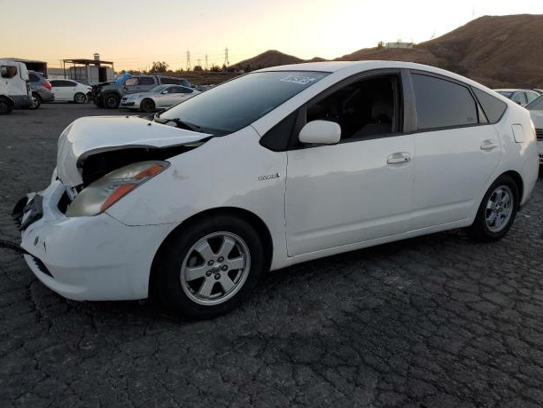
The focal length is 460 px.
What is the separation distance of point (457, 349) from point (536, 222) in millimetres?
3375

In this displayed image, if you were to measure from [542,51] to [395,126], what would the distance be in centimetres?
6797

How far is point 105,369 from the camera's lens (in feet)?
7.82

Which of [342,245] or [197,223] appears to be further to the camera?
[342,245]

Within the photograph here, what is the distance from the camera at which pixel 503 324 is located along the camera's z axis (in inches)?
118

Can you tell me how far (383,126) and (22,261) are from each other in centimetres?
299

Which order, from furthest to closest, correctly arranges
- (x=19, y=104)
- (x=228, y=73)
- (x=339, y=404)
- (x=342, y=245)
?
(x=228, y=73) > (x=19, y=104) > (x=342, y=245) > (x=339, y=404)

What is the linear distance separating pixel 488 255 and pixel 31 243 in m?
3.71

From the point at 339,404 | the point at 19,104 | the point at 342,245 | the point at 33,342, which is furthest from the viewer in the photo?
the point at 19,104

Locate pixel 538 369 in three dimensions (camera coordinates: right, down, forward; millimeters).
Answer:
(1458, 903, 2517)

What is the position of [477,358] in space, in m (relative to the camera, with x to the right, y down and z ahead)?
(1.15, 0.87, 2.59)

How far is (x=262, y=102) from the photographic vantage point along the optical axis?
330 cm

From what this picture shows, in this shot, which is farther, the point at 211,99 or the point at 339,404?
the point at 211,99

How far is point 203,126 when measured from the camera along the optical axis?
3264 millimetres

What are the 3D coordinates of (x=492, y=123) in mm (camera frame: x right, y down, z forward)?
(2007, -729, 4188)

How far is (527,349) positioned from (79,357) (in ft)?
8.33

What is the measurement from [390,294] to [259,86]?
1.88 m

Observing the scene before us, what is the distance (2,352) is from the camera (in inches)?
97.8

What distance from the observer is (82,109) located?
23.0 metres

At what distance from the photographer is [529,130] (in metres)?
4.54

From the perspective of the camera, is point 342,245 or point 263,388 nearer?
point 263,388

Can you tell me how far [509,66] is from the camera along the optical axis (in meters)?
59.0

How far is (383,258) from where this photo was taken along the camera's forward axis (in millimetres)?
4006
